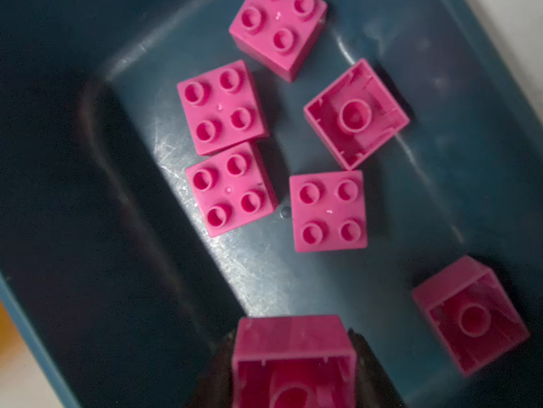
What is the depth value of the seventh pink brick at pixel [292, 379] in centimetres? No need to be exact. Just the number.
Answer: 8
How far away from the viewer does the spot at [364, 86] sit in centimetres? No need to be exact. Just the number.
Answer: 12
Does the gap between the lens and the spot at [280, 291] exceed 20 cm?
Answer: No.
